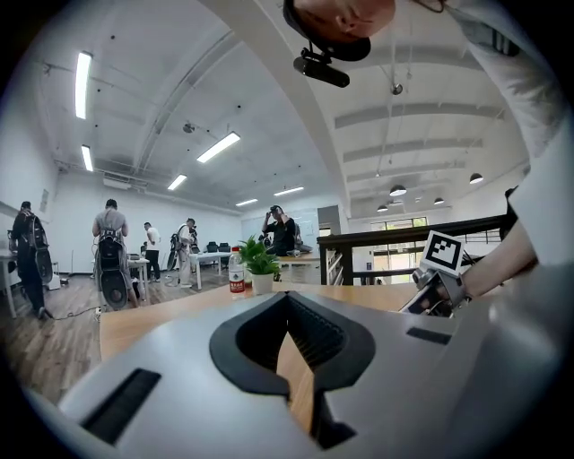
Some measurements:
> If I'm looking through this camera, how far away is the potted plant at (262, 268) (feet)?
Approx. 1.9 feet
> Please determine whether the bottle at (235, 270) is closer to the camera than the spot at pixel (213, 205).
Yes
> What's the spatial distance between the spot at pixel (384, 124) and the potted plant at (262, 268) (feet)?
Approx. 14.0 feet
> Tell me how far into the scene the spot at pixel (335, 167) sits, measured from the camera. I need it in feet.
Approx. 6.8 feet
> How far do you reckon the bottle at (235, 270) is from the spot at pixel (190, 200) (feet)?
Approx. 19.9 feet
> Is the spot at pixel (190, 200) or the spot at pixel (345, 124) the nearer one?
The spot at pixel (345, 124)
